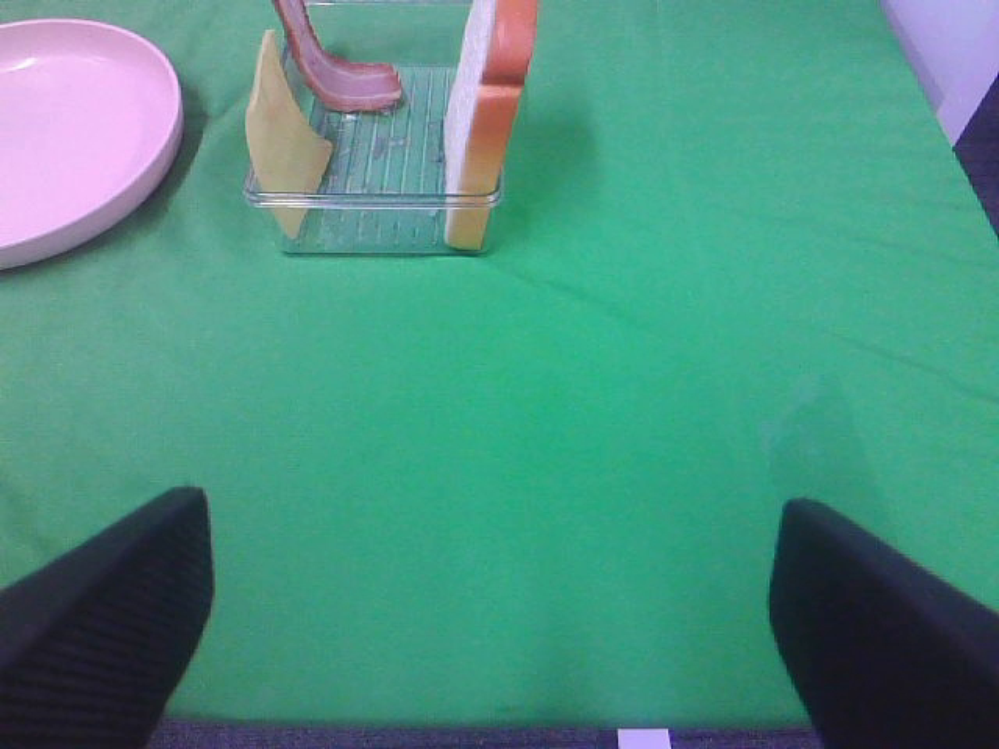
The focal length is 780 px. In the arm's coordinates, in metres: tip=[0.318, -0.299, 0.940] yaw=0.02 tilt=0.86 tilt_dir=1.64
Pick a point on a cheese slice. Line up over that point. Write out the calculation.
Cheese slice: at (289, 156)
Where the gripper would land: (518, 684)
Offset right in the picture ≈ -0.122 m
Offset up in the picture ≈ 0.269 m
Picture right, in the arm's axes = (cos(yaw), sin(yaw)) = (cos(0.02), sin(0.02)) = (1.000, 0.020)
Picture up, in the arm's axes = (-sin(yaw), cos(yaw)) = (-0.020, 1.000)
Move = offset right · picture right + offset up · picture up = -0.122 · (1.000, 0.020) + 0.269 · (-0.020, 1.000) = (-0.127, 0.267) m
New position = tip + move = (0.318, -0.299) + (-0.127, 0.267) = (0.191, -0.032) m
Length of the move = √((-0.127)² + 0.267²) = 0.296 m
Lined up already (within 0.02 m)? 0.296 ≥ 0.02, so no
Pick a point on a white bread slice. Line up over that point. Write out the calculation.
White bread slice: at (501, 30)
Where the gripper would land: (518, 684)
Offset right in the picture ≈ -0.002 m
Offset up in the picture ≈ 0.254 m
Picture right, in the arm's axes = (cos(yaw), sin(yaw)) = (cos(0.02), sin(0.02)) = (1.000, 0.020)
Picture up, in the arm's axes = (-sin(yaw), cos(yaw)) = (-0.020, 1.000)
Move = offset right · picture right + offset up · picture up = -0.002 · (1.000, 0.020) + 0.254 · (-0.020, 1.000) = (-0.007, 0.254) m
New position = tip + move = (0.318, -0.299) + (-0.007, 0.254) = (0.311, -0.045) m
Length of the move = √((-0.007)² + 0.254²) = 0.254 m
Lined up already (within 0.02 m)? 0.254 ≥ 0.02, so no
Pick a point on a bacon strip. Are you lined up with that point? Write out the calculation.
Bacon strip: at (348, 86)
Where the gripper would land: (518, 684)
Offset right in the picture ≈ -0.103 m
Offset up in the picture ≈ 0.359 m
Picture right, in the arm's axes = (cos(yaw), sin(yaw)) = (cos(0.02), sin(0.02)) = (1.000, 0.020)
Picture up, in the arm's axes = (-sin(yaw), cos(yaw)) = (-0.020, 1.000)
Move = offset right · picture right + offset up · picture up = -0.103 · (1.000, 0.020) + 0.359 · (-0.020, 1.000) = (-0.110, 0.357) m
New position = tip + move = (0.318, -0.299) + (-0.110, 0.357) = (0.208, 0.058) m
Length of the move = √((-0.110)² + 0.357²) = 0.374 m
Lined up (within 0.02 m)? 0.374 ≥ 0.02, so no
